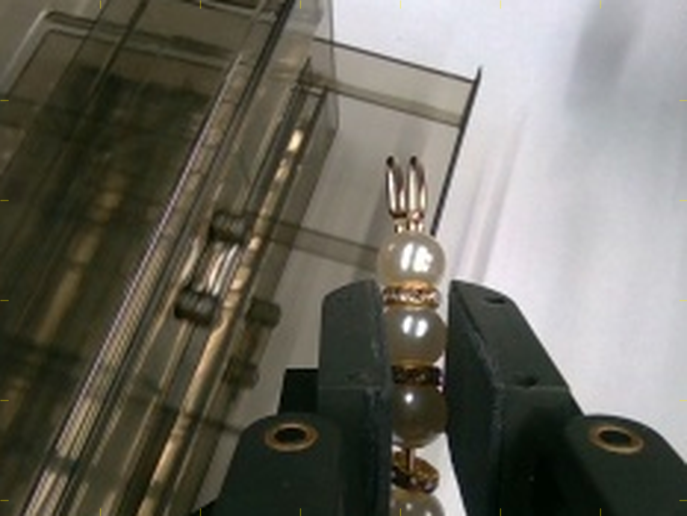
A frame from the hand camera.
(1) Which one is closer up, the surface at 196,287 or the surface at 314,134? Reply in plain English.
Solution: The surface at 196,287 is in front.
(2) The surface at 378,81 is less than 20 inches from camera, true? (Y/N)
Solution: Y
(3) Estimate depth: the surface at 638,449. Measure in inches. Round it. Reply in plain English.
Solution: Depth: 3 inches.
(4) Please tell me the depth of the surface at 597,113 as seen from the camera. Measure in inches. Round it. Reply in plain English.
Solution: Depth: 12 inches.
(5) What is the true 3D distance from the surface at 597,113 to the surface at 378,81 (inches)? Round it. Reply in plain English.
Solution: They're about 5 inches apart.
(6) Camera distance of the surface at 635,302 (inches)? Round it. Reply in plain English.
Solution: Roughly 11 inches.
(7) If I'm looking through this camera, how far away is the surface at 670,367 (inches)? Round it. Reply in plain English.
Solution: Close to 10 inches.
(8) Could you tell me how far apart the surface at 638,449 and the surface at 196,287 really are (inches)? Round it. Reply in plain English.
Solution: About 5 inches, straight-line.
